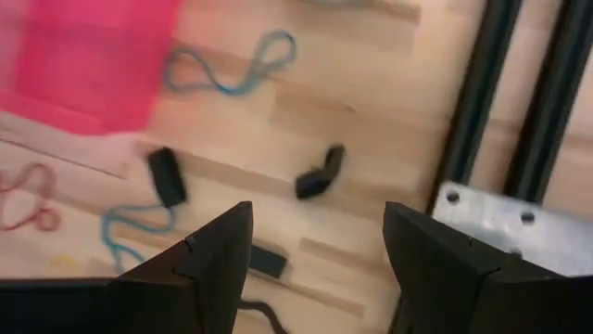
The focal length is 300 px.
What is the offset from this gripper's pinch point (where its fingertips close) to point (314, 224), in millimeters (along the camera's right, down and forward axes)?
(7, 35, 166)

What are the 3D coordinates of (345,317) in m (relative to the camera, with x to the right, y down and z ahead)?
(0.046, 0.138, 0.273)

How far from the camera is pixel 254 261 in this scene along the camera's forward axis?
0.924 feet

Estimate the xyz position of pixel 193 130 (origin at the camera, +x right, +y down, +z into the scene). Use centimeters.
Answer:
(-9.8, -3.5, 29.0)

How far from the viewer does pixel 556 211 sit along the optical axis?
0.240 metres

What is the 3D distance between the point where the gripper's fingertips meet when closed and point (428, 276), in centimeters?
4.1

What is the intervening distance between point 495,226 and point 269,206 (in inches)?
7.28

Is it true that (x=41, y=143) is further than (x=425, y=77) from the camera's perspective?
Yes

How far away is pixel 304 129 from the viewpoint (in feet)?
0.900

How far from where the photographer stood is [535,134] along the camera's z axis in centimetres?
23.6

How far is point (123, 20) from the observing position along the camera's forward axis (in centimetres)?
29.7

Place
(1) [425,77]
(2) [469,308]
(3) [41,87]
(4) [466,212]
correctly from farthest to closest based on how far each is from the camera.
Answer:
(3) [41,87]
(1) [425,77]
(4) [466,212]
(2) [469,308]

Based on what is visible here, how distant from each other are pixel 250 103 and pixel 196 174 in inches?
3.39

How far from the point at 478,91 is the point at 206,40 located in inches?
9.56

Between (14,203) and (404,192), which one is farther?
(14,203)

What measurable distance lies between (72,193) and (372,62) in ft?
1.071

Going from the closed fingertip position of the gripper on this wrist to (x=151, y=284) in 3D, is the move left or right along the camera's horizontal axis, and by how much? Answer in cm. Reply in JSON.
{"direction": "left", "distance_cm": 3.2}

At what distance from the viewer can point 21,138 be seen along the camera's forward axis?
318 millimetres

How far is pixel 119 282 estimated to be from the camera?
3.7 cm

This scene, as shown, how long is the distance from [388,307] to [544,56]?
24.8cm

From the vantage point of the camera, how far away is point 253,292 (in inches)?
11.24

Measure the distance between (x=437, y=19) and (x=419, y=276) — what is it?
24.7 cm

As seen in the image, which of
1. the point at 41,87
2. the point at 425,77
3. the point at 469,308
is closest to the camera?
the point at 469,308

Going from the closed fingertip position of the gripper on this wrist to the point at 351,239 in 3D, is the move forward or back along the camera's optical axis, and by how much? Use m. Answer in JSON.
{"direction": "forward", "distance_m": 0.162}

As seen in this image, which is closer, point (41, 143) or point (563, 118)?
point (563, 118)

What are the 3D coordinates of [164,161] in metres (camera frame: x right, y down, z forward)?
(-0.120, -0.004, 0.277)

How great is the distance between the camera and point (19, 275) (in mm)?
323
